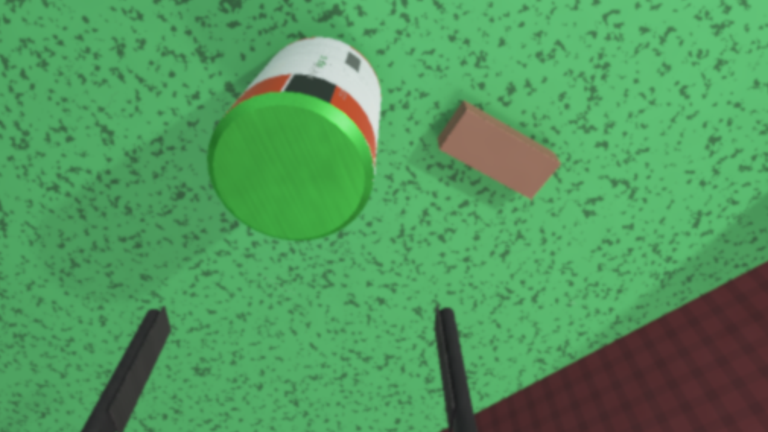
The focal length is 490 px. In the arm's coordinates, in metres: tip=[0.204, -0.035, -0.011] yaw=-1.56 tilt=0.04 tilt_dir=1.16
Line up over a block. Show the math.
Block: pixel (498, 151)
Where the gripper would land: (328, 203)
Gap right in the picture ≈ 0.094 m
Gap up in the picture ≈ -0.016 m, ignoring height (the point only appears above the landing spot because of the viewpoint)
Picture right, in the arm's axes = (cos(yaw), sin(yaw)) = (cos(-1.56), sin(-1.56)) = (0.011, -1.000)
Picture up, in the arm's axes = (-sin(yaw), cos(yaw)) = (1.000, 0.011)
Move = gap right × picture right + gap up × picture up = 0.094 × (0.011, -1.000) + (-0.016) × (1.000, 0.011) = (-0.015, -0.094) m
Target = tip + move = (0.204, -0.035) + (-0.015, -0.094) = (0.189, -0.129) m
Distance to move = √((-0.015)² + (-0.094)²) = 0.095 m
Lined up already (within 0.02 m)? 0.095 ≥ 0.02, so no
